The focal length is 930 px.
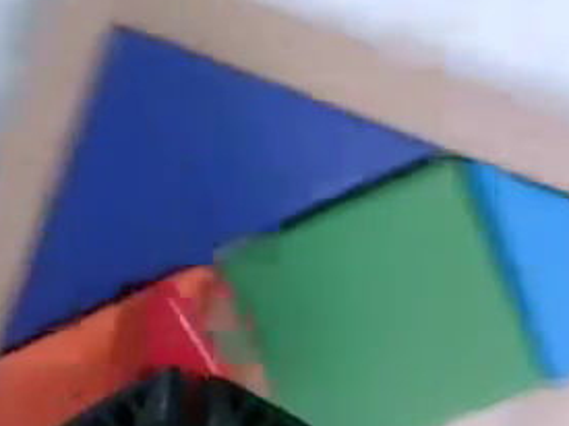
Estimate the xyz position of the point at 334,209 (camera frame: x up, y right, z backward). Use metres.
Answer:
(0.000, 0.007, -0.124)

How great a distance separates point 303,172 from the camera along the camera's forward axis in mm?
123

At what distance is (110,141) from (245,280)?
2.6 centimetres

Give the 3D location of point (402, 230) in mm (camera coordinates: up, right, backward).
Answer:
(-2, 15, -124)

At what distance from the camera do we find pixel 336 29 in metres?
0.123

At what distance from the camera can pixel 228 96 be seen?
12.2cm

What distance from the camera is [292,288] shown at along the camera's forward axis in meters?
0.124

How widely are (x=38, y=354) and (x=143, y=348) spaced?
0.047ft

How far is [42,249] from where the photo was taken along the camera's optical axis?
12.4 centimetres

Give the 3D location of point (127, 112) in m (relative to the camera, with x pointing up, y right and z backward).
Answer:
(0.013, -0.021, -0.123)

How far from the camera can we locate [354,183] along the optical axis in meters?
0.124

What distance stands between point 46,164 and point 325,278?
0.132ft

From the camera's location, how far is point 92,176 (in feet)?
0.404

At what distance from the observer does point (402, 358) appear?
4.93 inches

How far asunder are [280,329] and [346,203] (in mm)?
19

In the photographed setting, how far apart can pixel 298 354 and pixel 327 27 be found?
0.141ft

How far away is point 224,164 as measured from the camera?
0.404 ft

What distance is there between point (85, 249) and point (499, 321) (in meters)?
0.056
